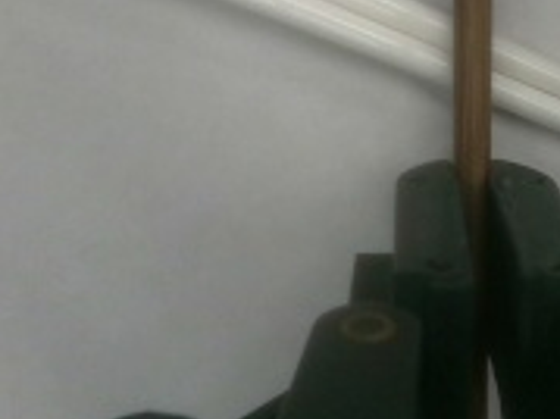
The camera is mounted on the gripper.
the point at 308,60 depth from viewpoint ... 11.3 cm
the point at 339,98 distance from lens ... 11.2 cm
depth of the point at 132,339 ... 12.1 cm
distance camera to the point at 301,45 ... 11.3 cm
straight-line distance the point at 489,23 to the point at 511,123 ... 1.7 cm
estimated 3D distance, the point at 132,339 to the point at 7,89 ... 4.7 cm
depth to the point at 7,89 ... 12.2 cm
